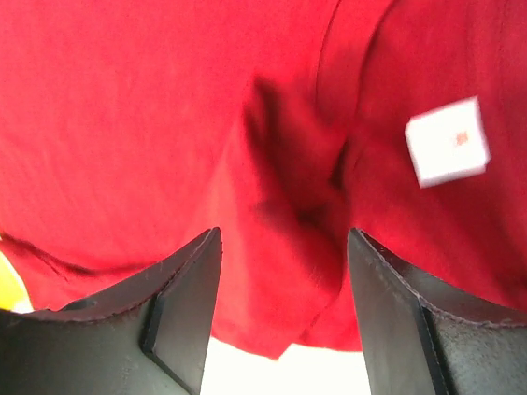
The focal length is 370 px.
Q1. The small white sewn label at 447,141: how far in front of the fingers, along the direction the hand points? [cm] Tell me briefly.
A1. About 2.8 centimetres along the axis.

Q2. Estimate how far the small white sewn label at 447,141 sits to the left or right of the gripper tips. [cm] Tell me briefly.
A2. It comes to 6.6 centimetres to the right.

